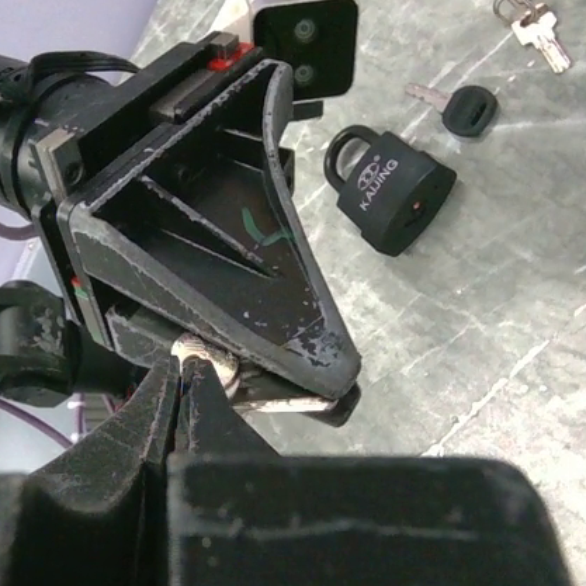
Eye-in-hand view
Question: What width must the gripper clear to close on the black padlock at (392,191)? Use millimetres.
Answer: Around 50 millimetres.

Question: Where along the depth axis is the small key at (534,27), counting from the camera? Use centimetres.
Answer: Around 30.7 centimetres.

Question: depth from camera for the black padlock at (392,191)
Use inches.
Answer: Around 13.0 inches.

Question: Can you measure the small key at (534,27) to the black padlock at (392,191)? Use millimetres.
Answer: Around 106 millimetres.

